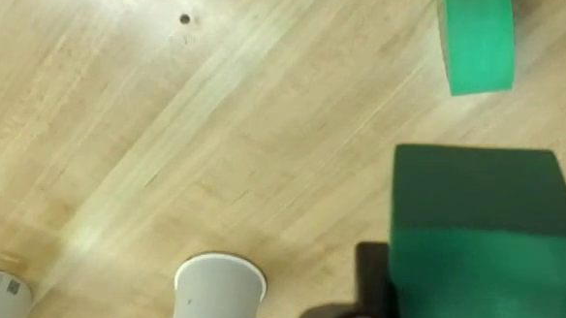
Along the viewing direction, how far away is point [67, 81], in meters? 0.497 meters
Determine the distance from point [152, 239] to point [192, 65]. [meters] 0.174 meters
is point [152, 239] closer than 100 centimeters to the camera Yes
